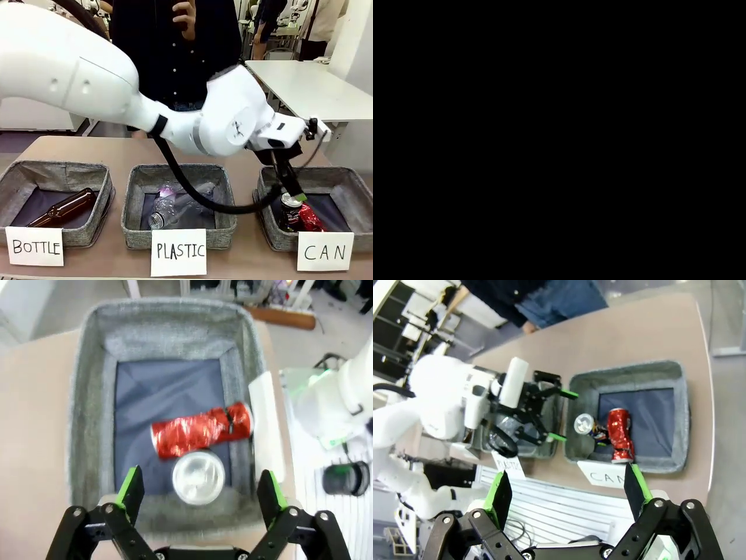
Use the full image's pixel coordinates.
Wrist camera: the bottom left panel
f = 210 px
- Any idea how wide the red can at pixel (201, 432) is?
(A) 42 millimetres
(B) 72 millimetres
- (A) 42 millimetres
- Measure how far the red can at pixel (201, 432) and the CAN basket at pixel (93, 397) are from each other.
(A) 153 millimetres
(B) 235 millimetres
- (A) 153 millimetres
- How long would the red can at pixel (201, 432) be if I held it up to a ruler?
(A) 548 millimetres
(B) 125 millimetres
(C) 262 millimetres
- (B) 125 millimetres
